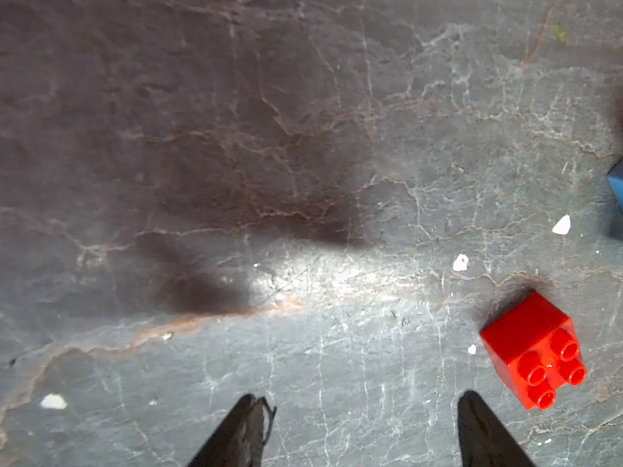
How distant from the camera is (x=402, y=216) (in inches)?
4.75

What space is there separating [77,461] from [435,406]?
0.137 metres

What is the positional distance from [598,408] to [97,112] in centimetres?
26.8

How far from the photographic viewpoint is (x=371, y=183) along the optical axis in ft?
0.375

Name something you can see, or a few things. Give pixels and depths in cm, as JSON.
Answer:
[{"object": "loose red brick", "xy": [535, 351], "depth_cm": 13.1}, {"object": "floor", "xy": [562, 225], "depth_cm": 13.4}]

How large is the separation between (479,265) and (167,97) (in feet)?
0.394

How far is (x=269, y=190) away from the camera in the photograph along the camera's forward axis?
11.0cm

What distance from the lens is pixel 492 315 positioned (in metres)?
0.146

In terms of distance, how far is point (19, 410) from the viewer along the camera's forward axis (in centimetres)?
12.3

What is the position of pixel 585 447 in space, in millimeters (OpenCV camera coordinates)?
(167, 122, 200)

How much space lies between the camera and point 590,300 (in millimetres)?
154

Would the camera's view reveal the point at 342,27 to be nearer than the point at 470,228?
Yes

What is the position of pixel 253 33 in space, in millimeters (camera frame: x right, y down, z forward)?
(-15, -50, 93)

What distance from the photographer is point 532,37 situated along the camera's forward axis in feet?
0.341

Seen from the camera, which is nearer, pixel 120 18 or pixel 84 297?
pixel 120 18

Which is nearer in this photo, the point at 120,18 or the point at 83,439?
the point at 120,18

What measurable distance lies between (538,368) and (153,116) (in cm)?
15.8

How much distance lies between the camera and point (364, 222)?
11.9 centimetres
